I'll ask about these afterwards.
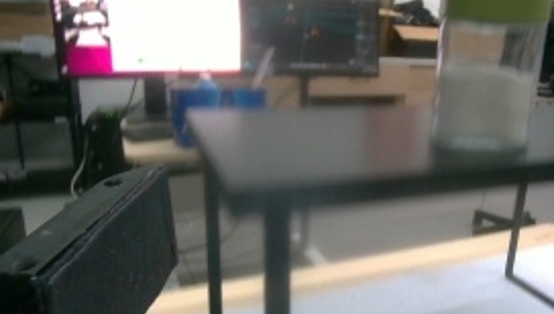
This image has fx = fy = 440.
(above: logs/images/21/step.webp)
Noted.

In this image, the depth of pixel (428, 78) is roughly 9 feet.
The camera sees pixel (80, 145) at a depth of 9 feet.
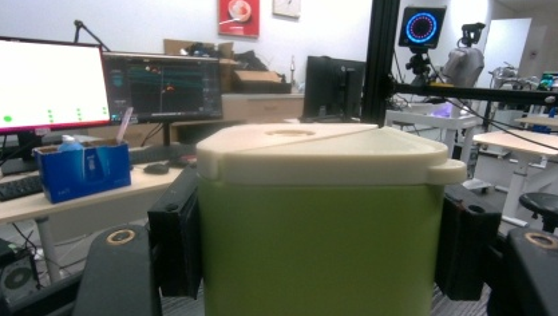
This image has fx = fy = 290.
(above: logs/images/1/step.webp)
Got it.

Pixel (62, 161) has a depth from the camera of 3 feet.
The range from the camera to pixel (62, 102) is 4 feet.
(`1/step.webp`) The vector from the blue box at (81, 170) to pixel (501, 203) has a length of 10 feet.
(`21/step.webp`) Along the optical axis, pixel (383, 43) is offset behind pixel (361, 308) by 8 feet.
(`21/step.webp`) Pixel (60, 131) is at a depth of 10 feet.
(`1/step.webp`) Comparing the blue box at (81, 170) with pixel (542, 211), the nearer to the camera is the blue box at (81, 170).
